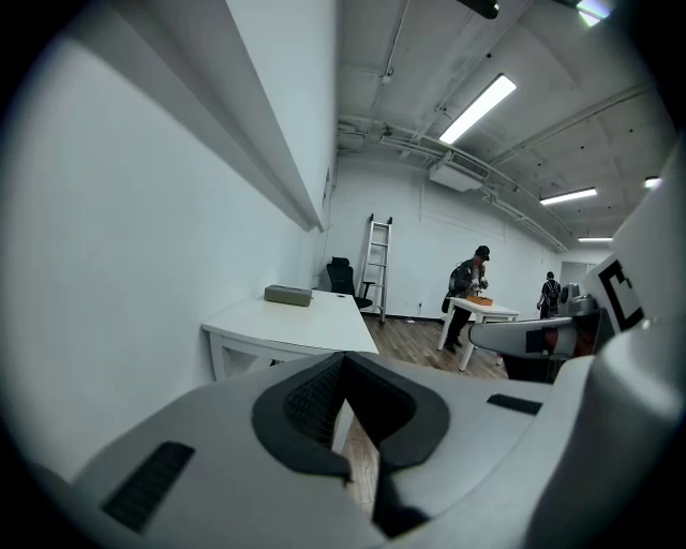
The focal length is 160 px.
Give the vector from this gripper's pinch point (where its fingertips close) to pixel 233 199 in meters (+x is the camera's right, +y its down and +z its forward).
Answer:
(-0.455, -0.350, 0.432)

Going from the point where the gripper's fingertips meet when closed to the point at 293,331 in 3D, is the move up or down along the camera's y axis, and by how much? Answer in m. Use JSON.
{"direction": "down", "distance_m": 0.155}

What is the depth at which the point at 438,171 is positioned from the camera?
2419 mm

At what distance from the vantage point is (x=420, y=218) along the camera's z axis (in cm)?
301.2

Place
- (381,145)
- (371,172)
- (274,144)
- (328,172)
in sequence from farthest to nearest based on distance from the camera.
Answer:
(371,172) → (381,145) → (328,172) → (274,144)

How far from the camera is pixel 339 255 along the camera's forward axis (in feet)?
9.71

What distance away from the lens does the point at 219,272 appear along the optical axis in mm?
538

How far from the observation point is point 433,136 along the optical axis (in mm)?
2048

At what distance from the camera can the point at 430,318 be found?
3198 millimetres

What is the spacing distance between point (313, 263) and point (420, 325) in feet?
7.82

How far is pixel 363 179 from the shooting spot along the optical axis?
288.0cm

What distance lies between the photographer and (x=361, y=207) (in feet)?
9.61

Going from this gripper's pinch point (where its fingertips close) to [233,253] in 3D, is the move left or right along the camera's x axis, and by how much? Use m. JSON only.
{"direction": "left", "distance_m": 0.487}

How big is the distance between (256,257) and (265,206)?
301 millimetres

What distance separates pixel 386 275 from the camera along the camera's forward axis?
9.194 feet

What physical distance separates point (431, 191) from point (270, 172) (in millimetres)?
3355

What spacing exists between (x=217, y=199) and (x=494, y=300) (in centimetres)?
528.3

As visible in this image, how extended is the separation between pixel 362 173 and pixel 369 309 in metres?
2.69

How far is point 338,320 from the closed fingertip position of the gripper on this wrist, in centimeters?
64.1

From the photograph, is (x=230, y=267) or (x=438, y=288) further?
(x=438, y=288)

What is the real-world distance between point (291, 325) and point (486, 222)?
4.68 m

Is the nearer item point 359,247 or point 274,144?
point 274,144

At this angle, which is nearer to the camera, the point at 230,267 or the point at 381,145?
the point at 230,267

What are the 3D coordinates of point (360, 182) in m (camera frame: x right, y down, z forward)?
(0.314, -1.763, 2.883)

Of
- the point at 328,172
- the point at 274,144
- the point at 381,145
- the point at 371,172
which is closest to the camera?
the point at 274,144

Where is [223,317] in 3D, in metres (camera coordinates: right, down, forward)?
(-0.458, 0.168, 0.518)

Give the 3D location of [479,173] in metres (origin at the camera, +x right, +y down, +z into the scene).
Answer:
(2.432, -1.812, 2.119)
